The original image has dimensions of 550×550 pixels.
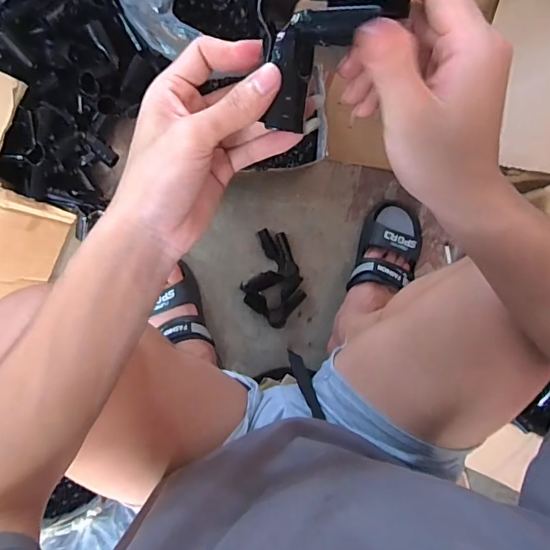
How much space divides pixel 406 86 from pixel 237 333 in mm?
614

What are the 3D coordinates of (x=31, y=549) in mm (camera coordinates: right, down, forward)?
(-159, 180, 288)

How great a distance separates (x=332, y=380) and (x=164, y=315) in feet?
0.973

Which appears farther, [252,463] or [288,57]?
[252,463]

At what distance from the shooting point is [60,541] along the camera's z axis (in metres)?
0.704

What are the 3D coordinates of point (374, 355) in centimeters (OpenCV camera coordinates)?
(11.0, 8.9, 48.6)

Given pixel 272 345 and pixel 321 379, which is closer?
pixel 321 379

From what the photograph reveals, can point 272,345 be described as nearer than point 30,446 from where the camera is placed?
No

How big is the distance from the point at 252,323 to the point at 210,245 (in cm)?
15.9

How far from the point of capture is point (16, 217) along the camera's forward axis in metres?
0.631

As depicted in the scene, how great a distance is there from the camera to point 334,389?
0.546 m

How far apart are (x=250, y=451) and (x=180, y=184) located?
25.9cm

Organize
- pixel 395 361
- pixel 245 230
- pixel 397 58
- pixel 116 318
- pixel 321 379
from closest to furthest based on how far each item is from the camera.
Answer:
pixel 397 58
pixel 116 318
pixel 395 361
pixel 321 379
pixel 245 230

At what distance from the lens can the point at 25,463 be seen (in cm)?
29.0

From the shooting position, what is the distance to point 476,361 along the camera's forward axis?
1.301ft

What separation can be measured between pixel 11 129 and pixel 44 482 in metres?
0.518

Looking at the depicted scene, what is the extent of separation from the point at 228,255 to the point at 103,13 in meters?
0.397

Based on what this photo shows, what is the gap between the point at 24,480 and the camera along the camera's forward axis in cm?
29.3

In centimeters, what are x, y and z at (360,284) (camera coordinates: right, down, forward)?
(14.2, 1.6, 73.1)

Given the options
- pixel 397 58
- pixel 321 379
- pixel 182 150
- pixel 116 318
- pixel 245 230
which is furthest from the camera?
pixel 245 230

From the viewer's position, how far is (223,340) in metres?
0.784

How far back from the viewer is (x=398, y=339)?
0.459m

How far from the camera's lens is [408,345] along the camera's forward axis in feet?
1.472
